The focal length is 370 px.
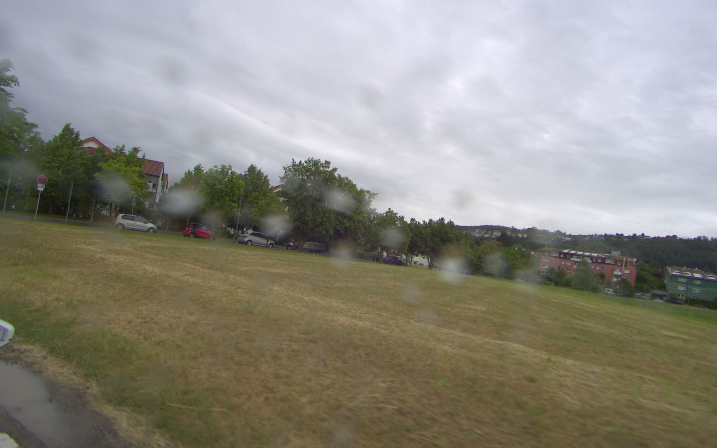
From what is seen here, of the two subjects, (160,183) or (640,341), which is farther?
(160,183)

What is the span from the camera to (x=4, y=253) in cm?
880

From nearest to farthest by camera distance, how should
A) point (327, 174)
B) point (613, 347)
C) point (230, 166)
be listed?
point (613, 347) < point (230, 166) < point (327, 174)

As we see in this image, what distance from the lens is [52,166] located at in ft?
126

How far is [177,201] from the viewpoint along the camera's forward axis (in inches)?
1610

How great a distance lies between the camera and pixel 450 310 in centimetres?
1029

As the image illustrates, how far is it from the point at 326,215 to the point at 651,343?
109ft

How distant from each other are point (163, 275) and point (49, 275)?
211 cm

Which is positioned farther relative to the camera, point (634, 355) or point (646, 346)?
point (646, 346)

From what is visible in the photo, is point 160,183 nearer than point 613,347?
No

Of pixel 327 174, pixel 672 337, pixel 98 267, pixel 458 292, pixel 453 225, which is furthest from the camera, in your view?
pixel 453 225

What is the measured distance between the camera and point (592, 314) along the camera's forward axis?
51.7 ft

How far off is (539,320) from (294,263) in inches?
500

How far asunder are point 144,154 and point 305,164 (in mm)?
20171

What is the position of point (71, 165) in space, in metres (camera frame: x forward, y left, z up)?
(34.55, 27.03, 6.14)

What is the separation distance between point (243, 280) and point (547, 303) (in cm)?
1507

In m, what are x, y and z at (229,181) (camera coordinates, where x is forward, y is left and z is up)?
(35.73, 12.69, 4.89)

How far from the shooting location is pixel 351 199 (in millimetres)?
44255

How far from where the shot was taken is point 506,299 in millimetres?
17403

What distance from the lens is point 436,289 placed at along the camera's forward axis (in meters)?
17.1

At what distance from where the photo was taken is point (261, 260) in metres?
18.7

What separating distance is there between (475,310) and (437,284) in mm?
9077

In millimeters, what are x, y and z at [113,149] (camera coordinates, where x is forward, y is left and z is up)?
(43943, 29451, 9764)
